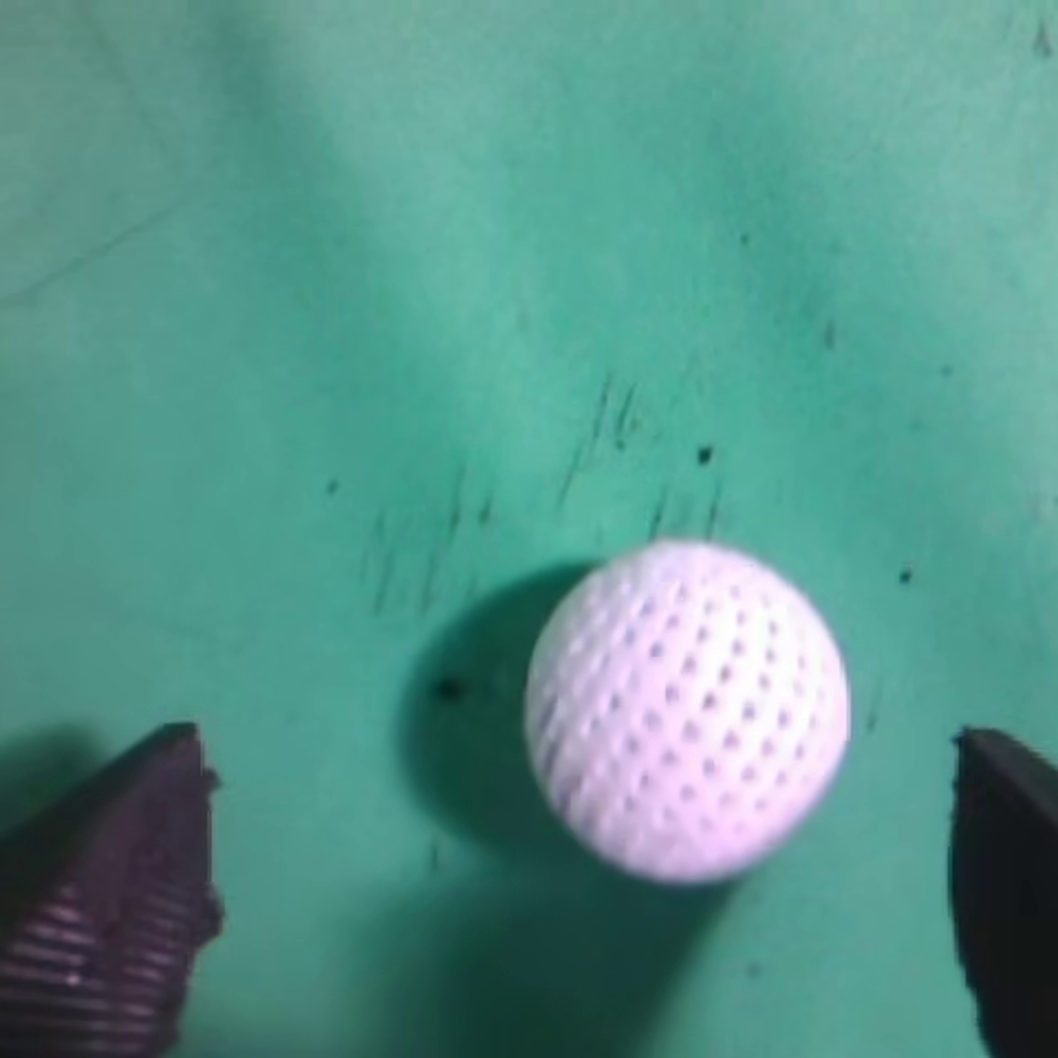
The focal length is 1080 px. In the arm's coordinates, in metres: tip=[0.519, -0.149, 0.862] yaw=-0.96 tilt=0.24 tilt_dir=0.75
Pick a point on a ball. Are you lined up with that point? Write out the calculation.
Ball: pixel (688, 704)
Where the gripper would land: (573, 663)
Offset right in the image: about 0.014 m
Offset up in the image: about -0.004 m
Image right, in the arm's axes = (cos(yaw), sin(yaw)) = (cos(-0.96), sin(-0.96)) = (0.574, -0.819)
Image up, in the arm's axes = (-sin(yaw), cos(yaw)) = (0.819, 0.574)
Move = offset right * image right + offset up * image up = 0.014 * (0.574, -0.819) + (-0.004) * (0.819, 0.574) = (0.005, -0.014) m
New position = tip + move = (0.519, -0.149) + (0.005, -0.014) = (0.524, -0.163) m
Distance to move = sqrt(0.005^2 + (-0.014)^2) = 0.015 m
Lined up (within 0.02 m)? 0.015 < 0.02, so yes
